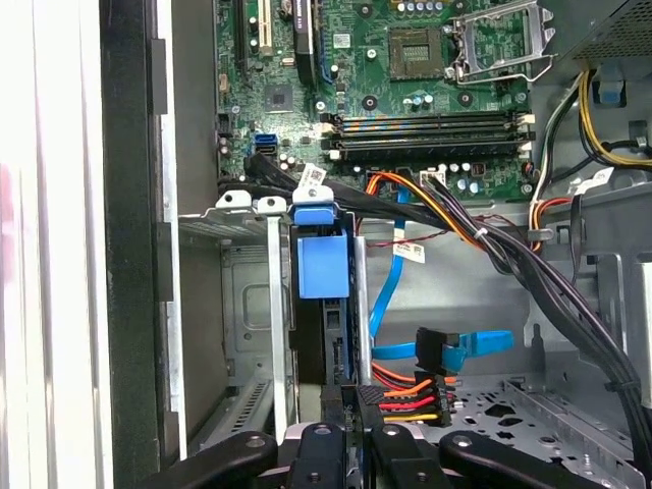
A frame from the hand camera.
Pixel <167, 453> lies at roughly 16.0 centimetres from the camera.
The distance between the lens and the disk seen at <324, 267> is 17.3 centimetres.
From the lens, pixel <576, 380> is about 27.8 centimetres away.
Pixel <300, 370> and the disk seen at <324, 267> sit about 4.7 centimetres from each other.
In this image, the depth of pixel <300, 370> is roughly 17.7 centimetres.
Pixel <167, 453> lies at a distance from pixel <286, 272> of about 8.7 centimetres.
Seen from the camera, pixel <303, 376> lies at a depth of 17.7 centimetres.
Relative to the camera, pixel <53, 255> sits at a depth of 33.7 centimetres.
